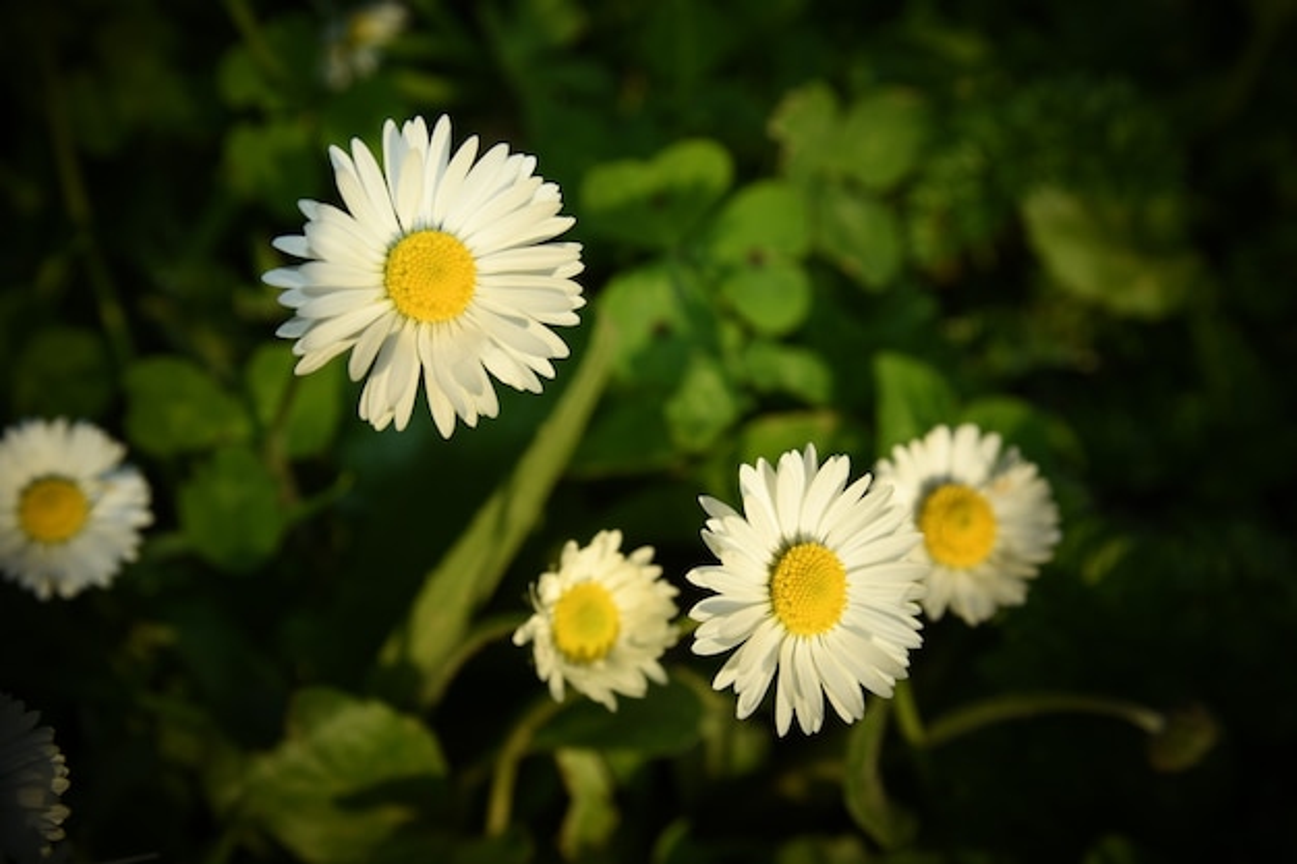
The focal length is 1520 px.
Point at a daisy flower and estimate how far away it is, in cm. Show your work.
Position in the image: (434, 274)
Endpoints: (280, 328), (579, 245)
Size in the image = sqrt((579 - 280)^2 + (328 - 245)^2) = 310 px
True size: about 2.4 cm
Depth = focal length * true size / size in the image = 1520 * 2.4 / 310 = 11.8 cm
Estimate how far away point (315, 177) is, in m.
0.173
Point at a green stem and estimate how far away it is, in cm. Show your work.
Position in the image: (83, 212)
Endpoints: (38, 38), (121, 365)
Size in the image = sqrt((121 - 38)^2 + (365 - 38)^2) = 337 px
True size: about 3.9 cm
Depth = focal length * true size / size in the image = 1520 * 3.9 / 337 = 17.6 cm
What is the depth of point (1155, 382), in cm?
18.5
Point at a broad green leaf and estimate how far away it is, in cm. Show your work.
Position in the image: (487, 541)
Endpoints: (392, 695), (612, 326)
Size in the image = sqrt((612 - 392)^2 + (695 - 326)^2) = 430 px
True size: about 3.9 cm
Depth = focal length * true size / size in the image = 1520 * 3.9 / 430 = 13.8 cm
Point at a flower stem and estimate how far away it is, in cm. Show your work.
Position in the image: (1034, 709)
Endpoints: (929, 726), (1159, 713)
Size in the image = sqrt((1159 - 929)^2 + (726 - 713)^2) = 230 px
True size: about 2.1 cm
Depth = focal length * true size / size in the image = 1520 * 2.1 / 230 = 13.9 cm
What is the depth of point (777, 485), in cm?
11.6
